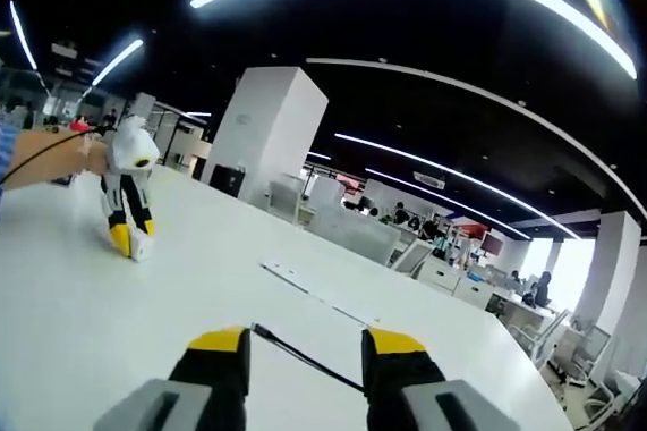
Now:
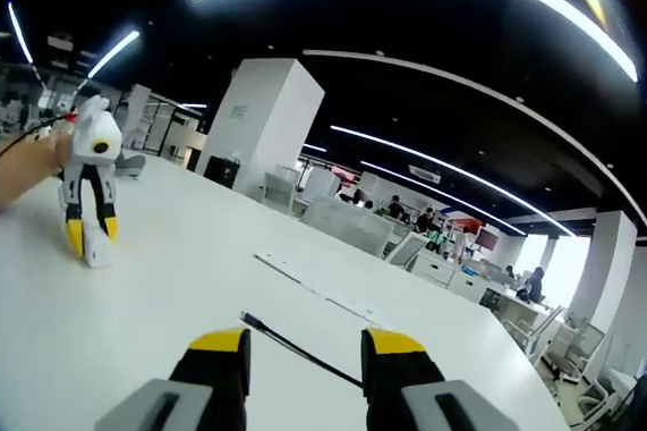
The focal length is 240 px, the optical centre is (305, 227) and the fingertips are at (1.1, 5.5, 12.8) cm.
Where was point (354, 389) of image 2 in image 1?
[356, 394]
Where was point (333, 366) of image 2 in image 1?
[338, 373]
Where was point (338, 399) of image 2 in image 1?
[340, 404]
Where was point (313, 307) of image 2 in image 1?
[320, 317]
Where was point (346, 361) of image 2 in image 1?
[349, 367]
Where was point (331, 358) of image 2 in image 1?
[335, 365]
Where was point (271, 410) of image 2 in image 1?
[273, 412]
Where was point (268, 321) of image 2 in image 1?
[276, 331]
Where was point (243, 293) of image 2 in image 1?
[249, 302]
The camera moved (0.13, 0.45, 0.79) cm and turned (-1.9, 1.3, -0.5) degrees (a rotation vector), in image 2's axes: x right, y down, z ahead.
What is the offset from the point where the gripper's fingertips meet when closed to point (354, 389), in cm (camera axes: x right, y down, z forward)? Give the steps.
Match in image 1: (356, 394)
Lens distortion: too large to triangulate
Depth by eye ≈ 20.3 cm
Right of the camera ≈ 5.1 cm
Down from the camera ≈ 16.9 cm
Offset = (right, down, depth) - fingertips = (5.1, 16.9, 20.3) - (1.1, 5.5, 12.8) = (4.0, 11.4, 7.5) cm
Between the fingers? no
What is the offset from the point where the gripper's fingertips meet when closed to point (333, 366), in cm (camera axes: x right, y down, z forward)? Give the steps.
Match in image 1: (338, 373)
Lens distortion: too large to triangulate
Depth by eye ≈ 23.3 cm
Right of the camera ≈ 3.2 cm
Down from the camera ≈ 15.6 cm
Offset = (right, down, depth) - fingertips = (3.2, 15.6, 23.3) - (1.1, 5.5, 12.8) = (2.1, 10.1, 10.5) cm
Between the fingers? no
